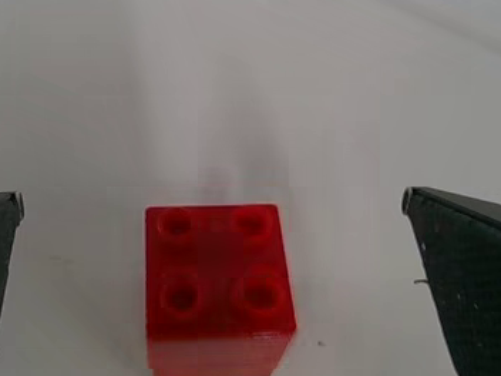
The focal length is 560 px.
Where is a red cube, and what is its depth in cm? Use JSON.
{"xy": [215, 289], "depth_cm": 11.6}
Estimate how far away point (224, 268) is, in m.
0.12
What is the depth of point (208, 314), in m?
0.11
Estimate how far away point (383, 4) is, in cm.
21.9
